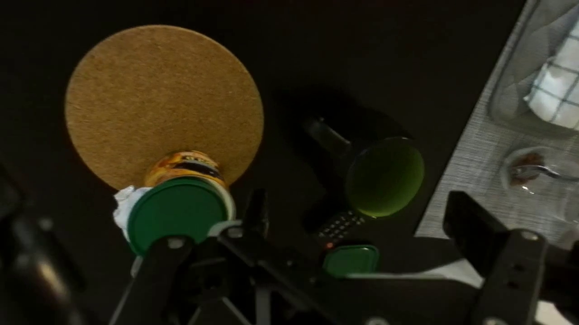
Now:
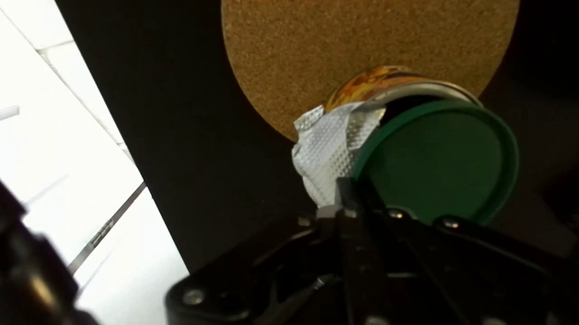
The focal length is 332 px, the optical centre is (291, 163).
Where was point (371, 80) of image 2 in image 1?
[167, 166]
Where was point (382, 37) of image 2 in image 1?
[182, 133]
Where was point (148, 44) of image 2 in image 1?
[4, 128]
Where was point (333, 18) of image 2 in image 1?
[148, 121]
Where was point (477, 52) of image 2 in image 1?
[242, 143]
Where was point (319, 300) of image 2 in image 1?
on the gripper
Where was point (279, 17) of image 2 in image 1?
[110, 118]
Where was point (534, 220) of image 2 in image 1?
[293, 236]
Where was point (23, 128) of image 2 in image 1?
out of view
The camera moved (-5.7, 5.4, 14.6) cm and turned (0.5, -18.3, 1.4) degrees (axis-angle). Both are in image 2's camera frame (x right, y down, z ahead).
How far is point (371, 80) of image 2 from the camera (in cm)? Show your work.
Match in image 1: (167, 166)
Lens distortion: small
Without the rotation = (167, 166) rotated by (-0.5, 18.3, -1.4) degrees = (278, 170)
Disparity in x = 278 - 371 = -93 px
Pixels from centre = 278 - 291 = -13 px
Depth = (focal length * move right - pixels from centre * move ahead) / disparity = (332 * (-5.7) - (-13) * 14.6) / (-93) = (-1892.4 - (-189.8)) / (-93) = -1702.6 / (-93) = 18.3 cm
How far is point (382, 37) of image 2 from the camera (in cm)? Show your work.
Match in image 1: (182, 133)
Lens distortion: small
Without the rotation = (182, 133) rotated by (-0.5, 18.3, -1.4) degrees = (291, 139)
Disparity in y = 139 - 37 = 102 px
Pixels from centre = 139 - 163 = -24 px
Depth = (focal length * move down - pixels from centre * move ahead) / disparity = (332 * 5.4 - (-24) * 14.6) / 102 = (1792.8 - (-350.4)) / 102 = 2143.2 / 102 = 21.0 cm
